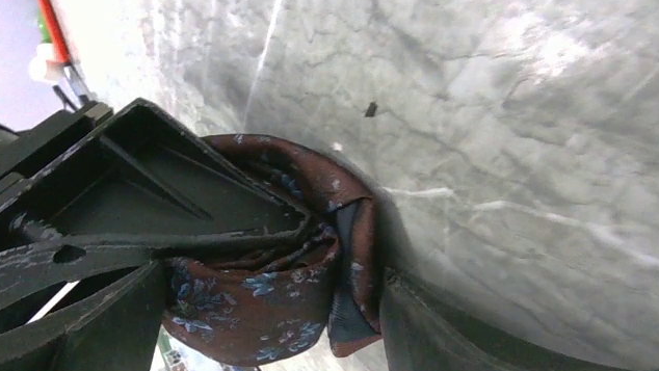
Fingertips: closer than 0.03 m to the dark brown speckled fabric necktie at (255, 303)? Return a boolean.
true

